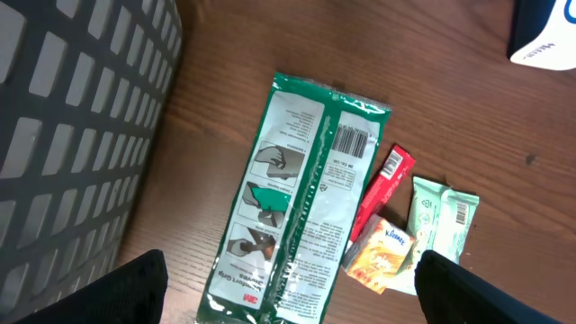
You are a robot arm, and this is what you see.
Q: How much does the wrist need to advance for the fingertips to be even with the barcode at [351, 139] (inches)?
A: 9.3 inches.
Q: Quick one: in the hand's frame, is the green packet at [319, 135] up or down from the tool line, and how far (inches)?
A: Down 1.8 inches.
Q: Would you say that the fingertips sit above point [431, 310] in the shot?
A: Yep.
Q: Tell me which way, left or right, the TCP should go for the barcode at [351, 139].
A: Right.
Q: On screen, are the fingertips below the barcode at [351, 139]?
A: Yep.
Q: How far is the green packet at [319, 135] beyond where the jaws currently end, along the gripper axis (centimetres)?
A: 23.5 centimetres.
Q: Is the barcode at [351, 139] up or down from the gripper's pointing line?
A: Down.
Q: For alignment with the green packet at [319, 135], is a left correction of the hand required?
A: Nope.
